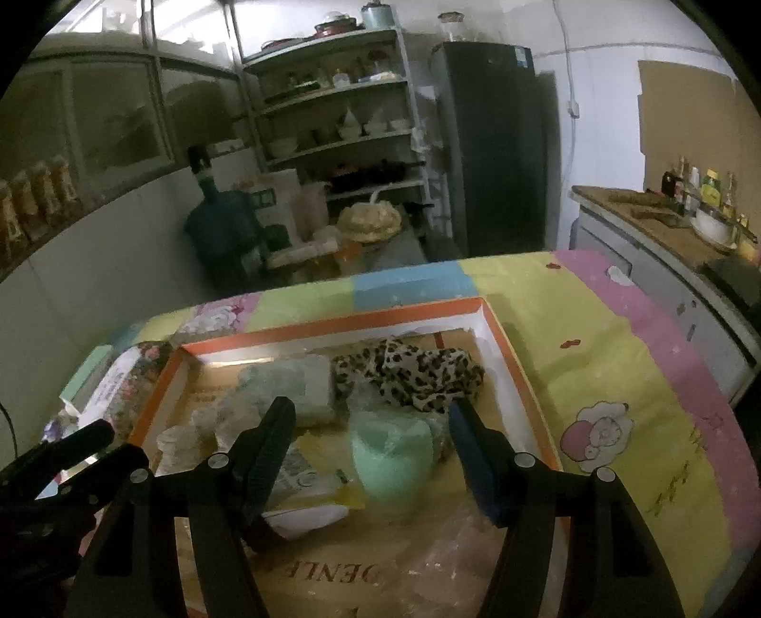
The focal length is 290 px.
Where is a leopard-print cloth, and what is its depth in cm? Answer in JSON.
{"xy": [408, 374], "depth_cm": 18.8}
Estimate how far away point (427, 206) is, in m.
1.844
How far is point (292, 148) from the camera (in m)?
1.571
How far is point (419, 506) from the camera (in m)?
0.137
